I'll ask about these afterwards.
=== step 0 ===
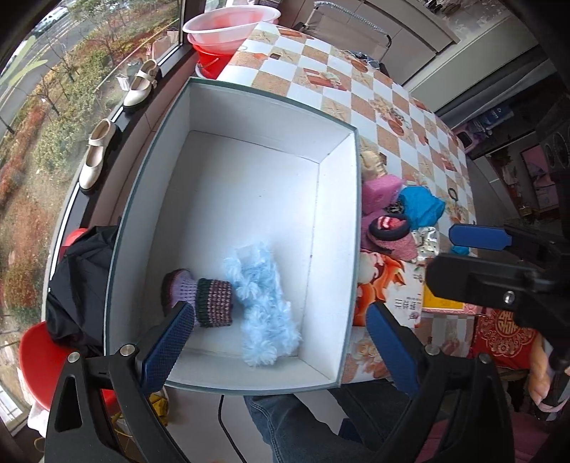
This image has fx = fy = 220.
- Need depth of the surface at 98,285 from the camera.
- 312 millimeters
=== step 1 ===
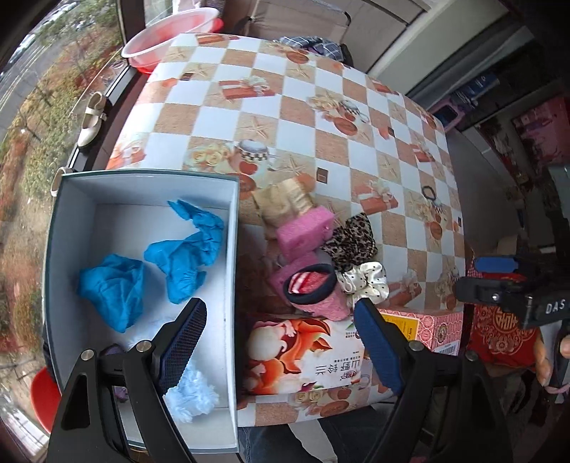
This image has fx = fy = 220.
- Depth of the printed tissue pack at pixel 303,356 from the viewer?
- 212 millimeters
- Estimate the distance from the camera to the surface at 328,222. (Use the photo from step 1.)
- 256 millimeters
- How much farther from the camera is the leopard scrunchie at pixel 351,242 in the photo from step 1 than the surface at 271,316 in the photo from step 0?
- 88 millimeters
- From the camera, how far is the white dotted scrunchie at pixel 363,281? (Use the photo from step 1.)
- 257 millimeters
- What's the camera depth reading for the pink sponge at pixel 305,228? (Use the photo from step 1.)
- 247 millimeters
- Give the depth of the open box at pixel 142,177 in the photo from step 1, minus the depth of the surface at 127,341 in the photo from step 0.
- 26 millimeters
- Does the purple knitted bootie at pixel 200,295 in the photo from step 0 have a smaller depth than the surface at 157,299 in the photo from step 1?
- Yes
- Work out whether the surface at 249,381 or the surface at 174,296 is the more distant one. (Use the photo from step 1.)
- The surface at 174,296
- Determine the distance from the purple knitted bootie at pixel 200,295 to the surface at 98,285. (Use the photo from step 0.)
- 307 millimeters
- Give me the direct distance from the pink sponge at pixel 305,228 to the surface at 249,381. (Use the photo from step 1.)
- 180 millimeters
